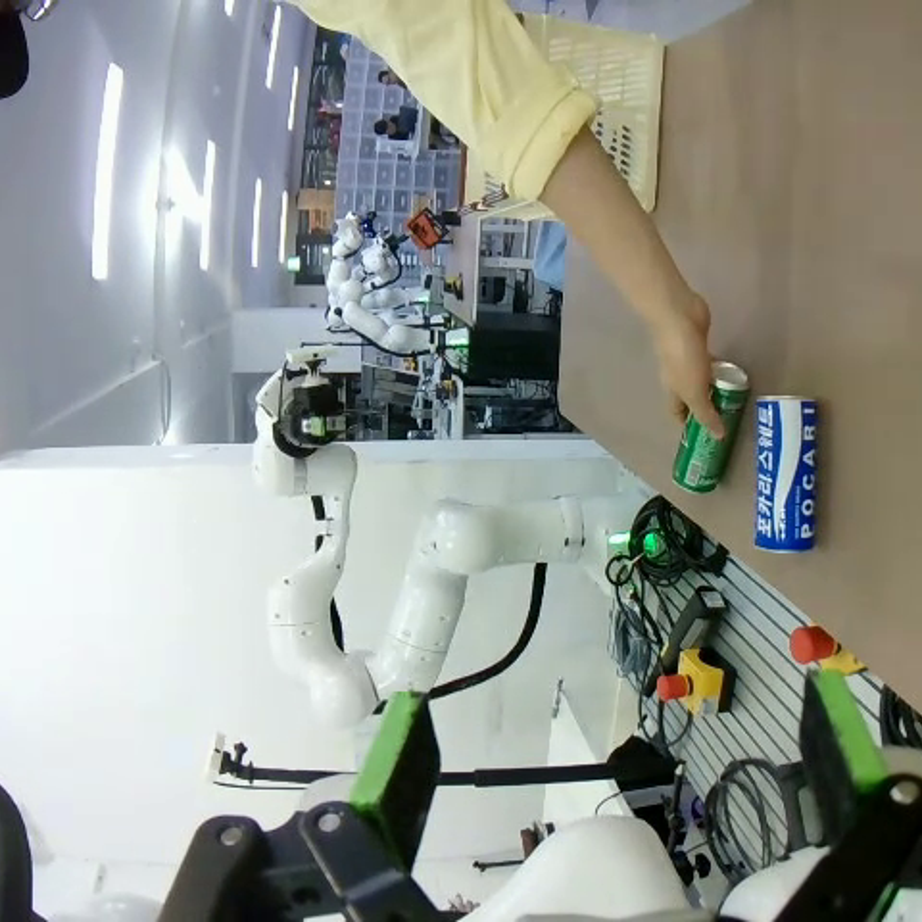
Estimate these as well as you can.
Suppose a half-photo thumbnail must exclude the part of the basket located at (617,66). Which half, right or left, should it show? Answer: left
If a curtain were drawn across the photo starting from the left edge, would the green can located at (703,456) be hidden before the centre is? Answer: no
